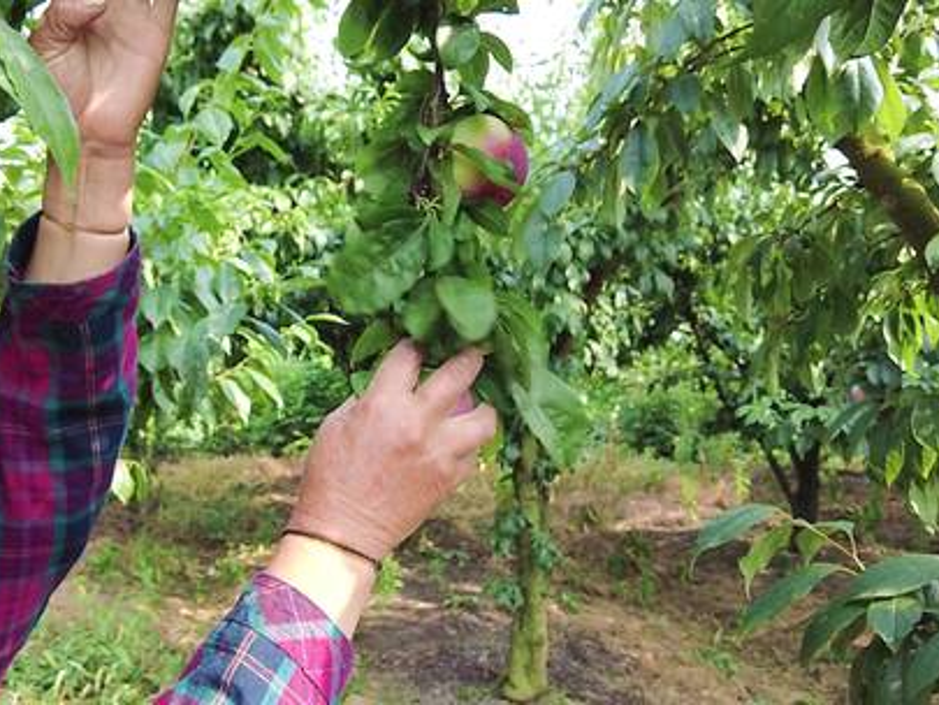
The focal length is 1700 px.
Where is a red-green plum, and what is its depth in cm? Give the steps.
Location: (495, 149)
Opposite edges: (483, 114), (495, 202)
Size in the image = √((495 - 483)² + (202 - 114)²) = 89 px
Physical size ≈ 5.4 cm
Distance = focal length × physical size / size in the image = 1700 × 5.4 / 89 = 103.1 cm
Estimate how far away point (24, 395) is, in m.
1.212
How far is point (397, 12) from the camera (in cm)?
103.9
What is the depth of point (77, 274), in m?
1.118
